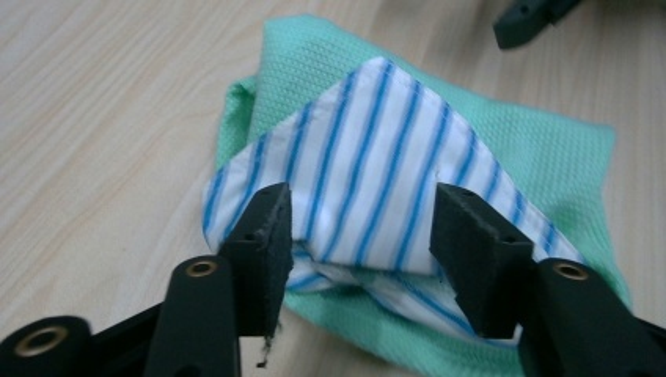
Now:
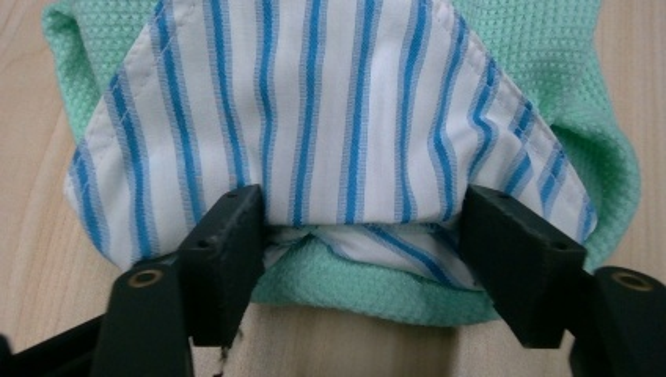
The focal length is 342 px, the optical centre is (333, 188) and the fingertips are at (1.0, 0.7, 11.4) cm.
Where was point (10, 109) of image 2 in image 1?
[176, 147]
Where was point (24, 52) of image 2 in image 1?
[196, 112]
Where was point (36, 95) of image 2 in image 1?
[198, 141]
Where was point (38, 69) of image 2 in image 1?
[202, 125]
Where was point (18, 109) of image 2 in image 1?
[182, 148]
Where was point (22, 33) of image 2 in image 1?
[198, 100]
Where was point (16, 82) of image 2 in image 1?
[186, 130]
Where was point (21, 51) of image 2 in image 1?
[194, 111]
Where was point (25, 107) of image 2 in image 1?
[187, 148]
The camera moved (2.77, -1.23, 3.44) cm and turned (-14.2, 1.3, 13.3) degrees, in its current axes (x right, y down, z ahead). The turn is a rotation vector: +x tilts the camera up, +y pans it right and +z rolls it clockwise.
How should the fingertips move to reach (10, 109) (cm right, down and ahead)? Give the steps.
Same point in image 1: (176, 147)
Lens distortion: small
With the camera's turn undone = (176, 147) rotated by (14.2, -1.3, -13.3) degrees = (143, 98)
Parallax in x = 143 - 10 = 133 px
Pixels from centre = 143 - 333 = -190 px
Depth = (focal length * move right - pixels from centre * move ahead) / parallax = (342 * 2.77 - (-190) * 3.44) / 133 = (947.34 - (-653.6)) / 133 = 1600.94 / 133 = 12.0 cm
Right of the camera = (x - centre x) * depth / focal length = (10 - 333) * 12.0 / 342 = -11.3 cm
Down from the camera = (y - centre y) * depth / focal length = (109 - 188) * 12.0 / 342 = -2.8 cm
Offset = (right, down, depth) - fingertips = (-11.3, -2.8, 12.0) - (1.0, 0.7, 11.4) = (-12.3, -3.5, 0.6) cm
Between the fingers? no
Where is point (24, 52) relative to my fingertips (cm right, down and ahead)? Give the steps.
Same point in image 1: (196, 112)
Lens distortion: small
With the camera's turn undone = (196, 112) rotated by (14.2, -1.3, -13.3) degrees = (150, 55)
Parallax in x = 150 - 24 = 126 px
Pixels from centre = 150 - 333 = -183 px
Depth = (focal length * move right - pixels from centre * move ahead) / parallax = (342 * 2.77 - (-183) * 3.44) / 126 = (947.34 - (-629.52)) / 126 = 1576.86 / 126 = 12.5 cm
Right of the camera = (x - centre x) * depth / focal length = (24 - 333) * 12.5 / 342 = -11.3 cm
Down from the camera = (y - centre y) * depth / focal length = (52 - 188) * 12.5 / 342 = -5.0 cm
Offset = (right, down, depth) - fingertips = (-11.3, -5.0, 12.5) - (1.0, 0.7, 11.4) = (-12.3, -5.7, 1.1) cm
Between the fingers? no
